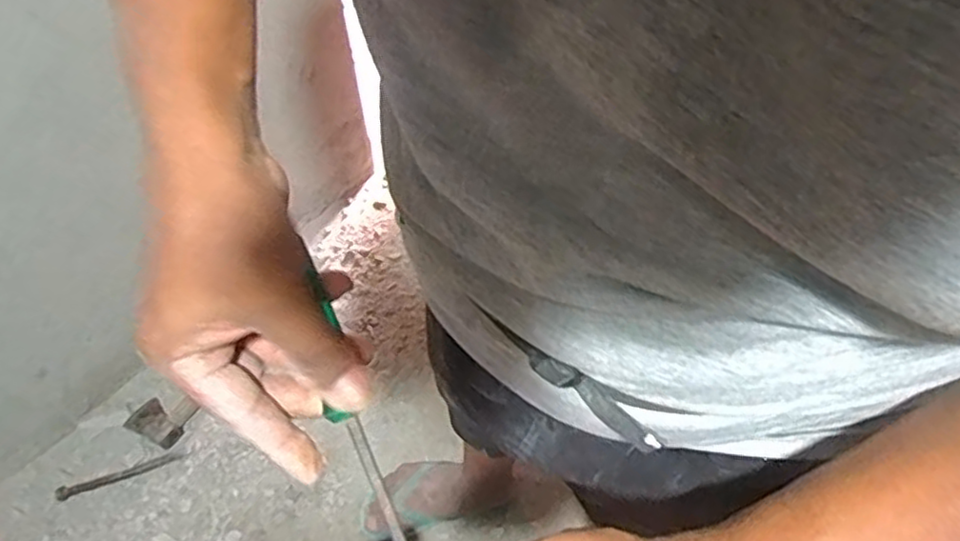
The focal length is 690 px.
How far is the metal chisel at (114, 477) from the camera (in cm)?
122.7
